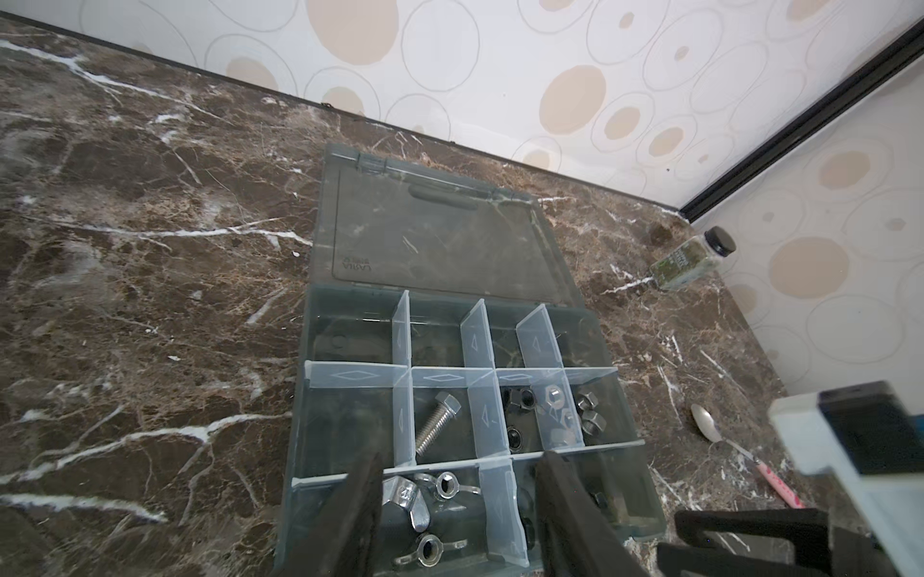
* **estimated width of the jar (millimetres):** 53
* **distance from camera to the silver screw at column 447, row 409 (millimetres):** 275
* **range to the lid at column 415, row 227 (millimetres):** 389
